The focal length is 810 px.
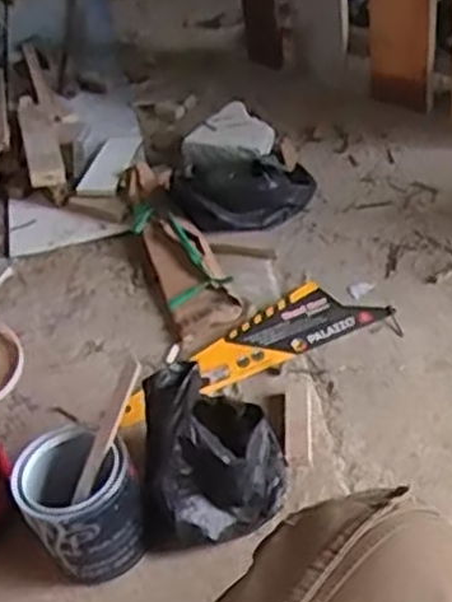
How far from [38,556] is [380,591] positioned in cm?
61.0

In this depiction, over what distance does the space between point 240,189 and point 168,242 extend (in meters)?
0.126

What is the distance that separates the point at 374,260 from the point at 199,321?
10.21 inches

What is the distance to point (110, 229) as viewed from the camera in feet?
4.077

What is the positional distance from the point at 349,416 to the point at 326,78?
0.754 m

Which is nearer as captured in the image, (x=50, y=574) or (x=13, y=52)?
(x=50, y=574)

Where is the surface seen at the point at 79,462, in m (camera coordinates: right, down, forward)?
(-0.145, 0.162, 0.843)

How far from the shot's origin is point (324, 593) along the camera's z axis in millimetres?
376

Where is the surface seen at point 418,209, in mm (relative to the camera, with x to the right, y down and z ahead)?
(283, -135, 1175)

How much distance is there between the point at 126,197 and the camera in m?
1.262

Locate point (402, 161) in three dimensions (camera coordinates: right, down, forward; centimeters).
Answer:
(28.2, -22.4, 127.4)

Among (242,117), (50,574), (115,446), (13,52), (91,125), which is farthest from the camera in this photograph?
(13,52)

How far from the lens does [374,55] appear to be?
4.484 ft

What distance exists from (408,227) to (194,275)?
1.034 ft

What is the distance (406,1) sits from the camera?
1266 millimetres

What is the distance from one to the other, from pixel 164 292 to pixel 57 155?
357mm

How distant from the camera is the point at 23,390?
1042 mm

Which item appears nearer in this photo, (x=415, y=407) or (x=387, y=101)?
(x=415, y=407)

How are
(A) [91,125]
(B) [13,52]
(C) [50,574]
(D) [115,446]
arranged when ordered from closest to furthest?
(D) [115,446], (C) [50,574], (A) [91,125], (B) [13,52]

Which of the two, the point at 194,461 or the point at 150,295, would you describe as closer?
the point at 194,461

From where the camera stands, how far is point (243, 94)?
1.466 m

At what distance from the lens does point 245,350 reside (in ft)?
3.364

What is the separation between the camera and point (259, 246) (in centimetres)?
115.8
